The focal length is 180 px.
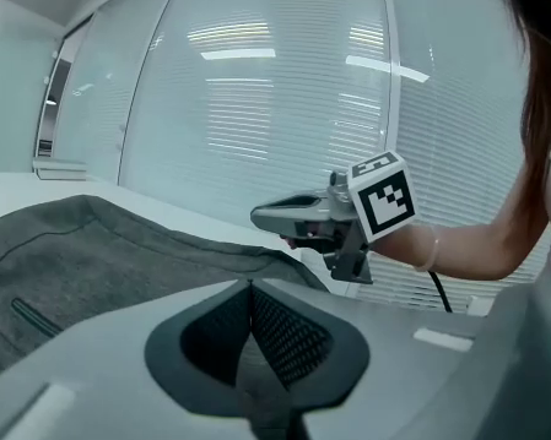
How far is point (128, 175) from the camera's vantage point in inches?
27.84

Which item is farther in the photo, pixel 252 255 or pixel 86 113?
pixel 86 113

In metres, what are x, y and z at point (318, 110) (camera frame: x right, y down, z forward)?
(0.151, -0.354, 0.543)

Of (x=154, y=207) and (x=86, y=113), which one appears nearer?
(x=154, y=207)

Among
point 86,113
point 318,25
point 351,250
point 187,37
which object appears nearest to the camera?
point 351,250

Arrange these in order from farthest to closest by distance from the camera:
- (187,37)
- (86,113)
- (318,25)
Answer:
(86,113), (187,37), (318,25)

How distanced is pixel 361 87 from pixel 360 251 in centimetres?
59.1

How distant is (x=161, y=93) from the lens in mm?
605

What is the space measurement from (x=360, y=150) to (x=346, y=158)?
0.174ft

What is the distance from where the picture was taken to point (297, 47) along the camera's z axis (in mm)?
499

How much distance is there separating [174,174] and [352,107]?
2.331ft

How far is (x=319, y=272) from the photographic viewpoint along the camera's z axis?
635mm

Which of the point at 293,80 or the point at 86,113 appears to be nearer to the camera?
the point at 293,80

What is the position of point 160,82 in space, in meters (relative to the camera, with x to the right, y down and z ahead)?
(-0.515, -0.618, 0.595)

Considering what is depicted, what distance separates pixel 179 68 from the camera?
1.872ft

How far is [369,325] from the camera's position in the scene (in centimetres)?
6.7

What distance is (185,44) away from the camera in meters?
0.54

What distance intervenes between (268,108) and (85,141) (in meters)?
1.19

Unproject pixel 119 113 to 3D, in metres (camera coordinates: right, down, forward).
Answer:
(-0.793, -0.530, 0.644)

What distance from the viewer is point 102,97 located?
655 mm

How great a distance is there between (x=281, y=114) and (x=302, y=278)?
533 millimetres

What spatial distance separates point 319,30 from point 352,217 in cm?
75.1

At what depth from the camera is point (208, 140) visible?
24.29 inches
